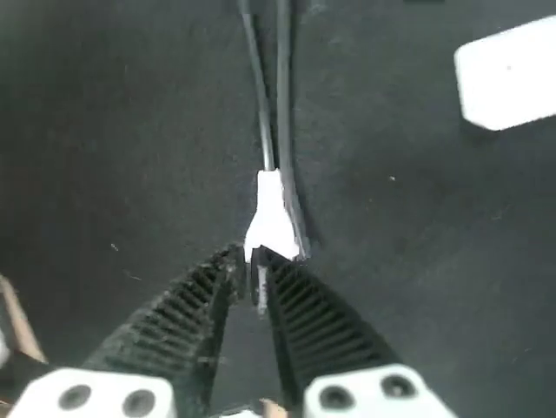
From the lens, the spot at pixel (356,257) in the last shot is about 0.194 metres away.
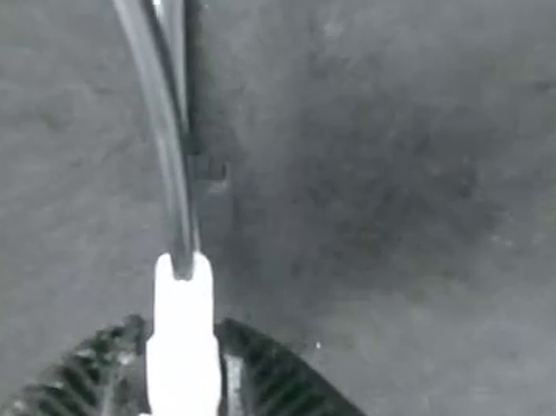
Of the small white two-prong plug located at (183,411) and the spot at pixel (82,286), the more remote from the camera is the spot at pixel (82,286).
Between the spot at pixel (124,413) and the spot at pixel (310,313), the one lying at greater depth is the spot at pixel (310,313).
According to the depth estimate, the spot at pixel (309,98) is 0.117 metres from the camera.
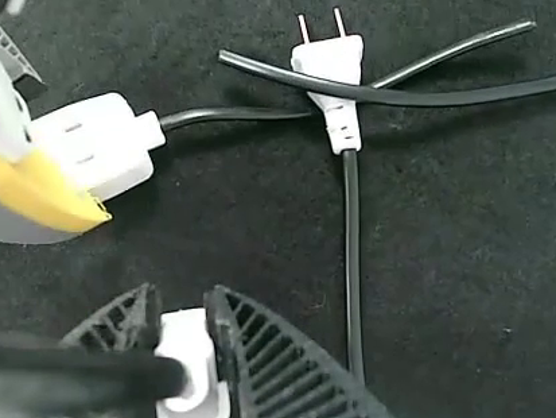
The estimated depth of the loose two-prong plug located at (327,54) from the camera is 0.211 metres.
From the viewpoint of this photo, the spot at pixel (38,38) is 0.227 metres away.
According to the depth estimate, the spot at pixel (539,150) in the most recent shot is 0.213 metres from the camera.
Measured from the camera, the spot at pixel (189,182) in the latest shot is 0.212 metres away.
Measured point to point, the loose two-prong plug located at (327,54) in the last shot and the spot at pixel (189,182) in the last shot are 0.064 metres apart.
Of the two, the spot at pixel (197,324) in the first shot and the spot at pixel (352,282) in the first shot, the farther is the spot at pixel (352,282) in the first shot.
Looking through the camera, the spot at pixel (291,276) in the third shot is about 0.204 metres away.
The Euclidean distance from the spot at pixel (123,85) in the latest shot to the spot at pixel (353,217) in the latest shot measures 0.096 metres.
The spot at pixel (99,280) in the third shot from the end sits 0.204 metres from the camera.
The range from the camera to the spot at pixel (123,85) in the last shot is 0.221 metres.
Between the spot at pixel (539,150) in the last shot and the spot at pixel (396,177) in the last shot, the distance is 0.048 metres.
